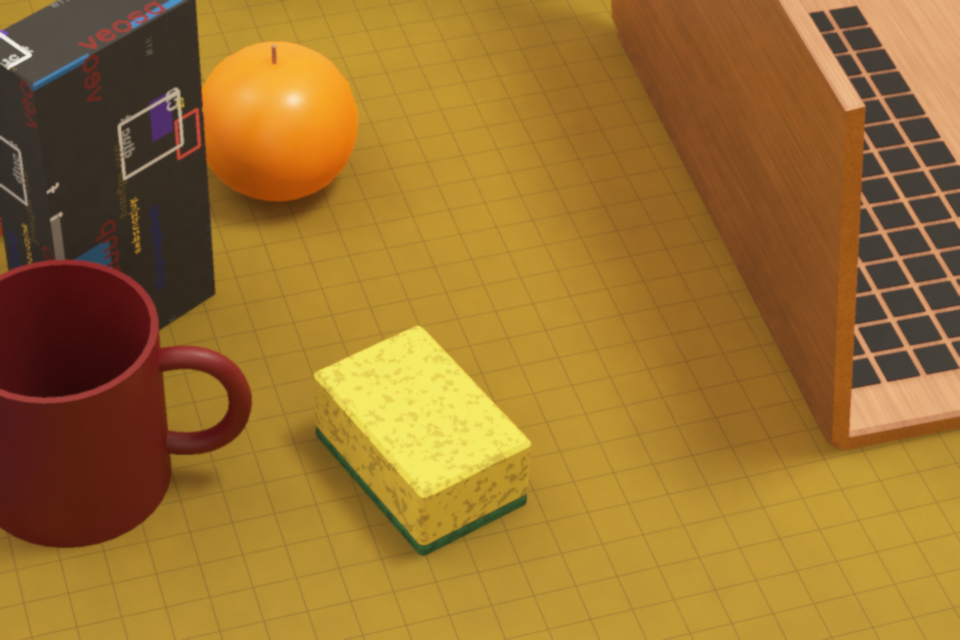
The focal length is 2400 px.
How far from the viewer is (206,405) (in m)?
1.068

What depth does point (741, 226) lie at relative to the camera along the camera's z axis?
3.643 feet

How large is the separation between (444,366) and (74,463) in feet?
0.544

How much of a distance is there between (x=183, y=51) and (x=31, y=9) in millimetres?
288

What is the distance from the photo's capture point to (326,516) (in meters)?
1.024

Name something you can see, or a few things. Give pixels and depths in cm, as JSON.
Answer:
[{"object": "mug", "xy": [106, 431], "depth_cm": 96.7}]

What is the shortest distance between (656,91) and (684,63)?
0.071m

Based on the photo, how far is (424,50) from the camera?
1.255 meters

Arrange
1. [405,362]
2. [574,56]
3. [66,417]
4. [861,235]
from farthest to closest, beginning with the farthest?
[574,56] → [861,235] → [405,362] → [66,417]

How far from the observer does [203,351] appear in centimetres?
98.4

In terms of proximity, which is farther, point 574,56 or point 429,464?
point 574,56

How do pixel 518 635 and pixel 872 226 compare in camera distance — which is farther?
pixel 872 226

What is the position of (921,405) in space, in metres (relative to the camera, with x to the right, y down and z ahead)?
(0.196, 0.038, 1.064)

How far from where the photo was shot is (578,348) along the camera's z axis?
1101 mm

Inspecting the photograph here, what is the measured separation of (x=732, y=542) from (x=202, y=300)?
27.4cm

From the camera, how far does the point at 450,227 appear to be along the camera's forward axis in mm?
1157

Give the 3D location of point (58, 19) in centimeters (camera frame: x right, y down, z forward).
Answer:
(-17.3, -12.3, 98.3)

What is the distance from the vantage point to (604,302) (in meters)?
1.123
